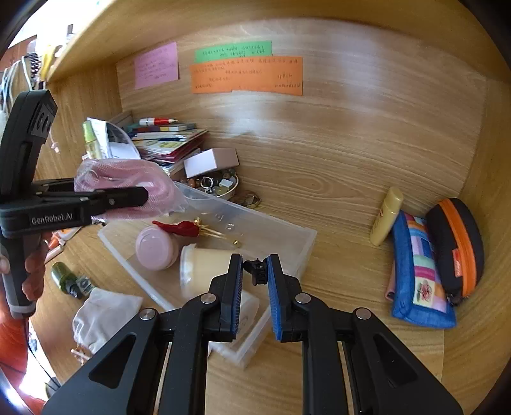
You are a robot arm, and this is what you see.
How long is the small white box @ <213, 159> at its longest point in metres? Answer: 0.098m
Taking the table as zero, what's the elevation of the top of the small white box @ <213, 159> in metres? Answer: 0.120m
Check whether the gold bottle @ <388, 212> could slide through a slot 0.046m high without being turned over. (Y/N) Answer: N
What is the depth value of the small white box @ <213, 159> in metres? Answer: 0.304m
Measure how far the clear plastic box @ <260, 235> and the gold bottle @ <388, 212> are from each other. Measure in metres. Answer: 0.201m
